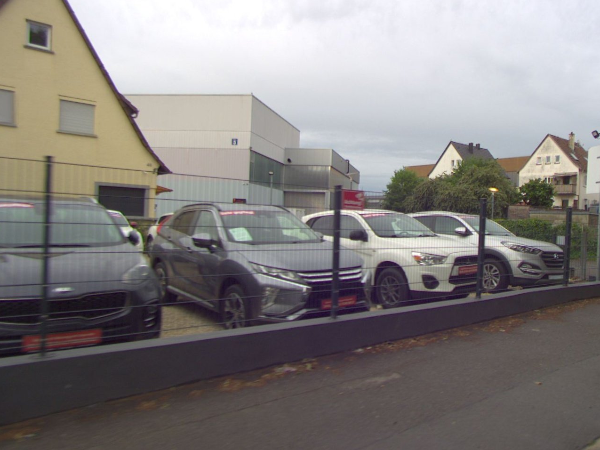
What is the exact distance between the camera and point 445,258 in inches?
271

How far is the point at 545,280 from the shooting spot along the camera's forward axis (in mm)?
8195

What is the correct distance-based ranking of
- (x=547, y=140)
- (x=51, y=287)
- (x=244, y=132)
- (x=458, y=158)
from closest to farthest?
(x=51, y=287) < (x=244, y=132) < (x=547, y=140) < (x=458, y=158)

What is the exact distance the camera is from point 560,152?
55632mm

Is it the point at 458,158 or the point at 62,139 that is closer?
the point at 62,139

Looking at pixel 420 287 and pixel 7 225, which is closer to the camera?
pixel 7 225

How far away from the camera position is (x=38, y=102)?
1846 centimetres

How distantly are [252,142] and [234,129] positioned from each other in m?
1.95

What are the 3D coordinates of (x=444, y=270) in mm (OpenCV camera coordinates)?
(2156, 659, 6798)

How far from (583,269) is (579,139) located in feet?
177

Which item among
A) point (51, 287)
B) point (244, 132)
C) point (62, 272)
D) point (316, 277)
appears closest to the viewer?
point (62, 272)

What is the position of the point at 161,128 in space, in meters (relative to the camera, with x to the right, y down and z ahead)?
(-12.82, -8.66, 45.49)

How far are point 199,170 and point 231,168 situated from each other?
3067 millimetres

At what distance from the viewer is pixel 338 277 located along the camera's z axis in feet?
15.7

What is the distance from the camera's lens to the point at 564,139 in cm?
5751

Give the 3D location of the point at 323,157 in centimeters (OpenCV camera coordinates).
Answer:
(268, -731, 5262)

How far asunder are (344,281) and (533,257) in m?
4.86

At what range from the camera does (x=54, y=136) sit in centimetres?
1878

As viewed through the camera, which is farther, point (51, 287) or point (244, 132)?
point (244, 132)

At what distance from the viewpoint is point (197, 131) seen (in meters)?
44.6

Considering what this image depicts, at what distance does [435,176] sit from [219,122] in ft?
130

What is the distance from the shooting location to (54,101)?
1876 cm

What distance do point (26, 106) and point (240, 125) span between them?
26.0 m
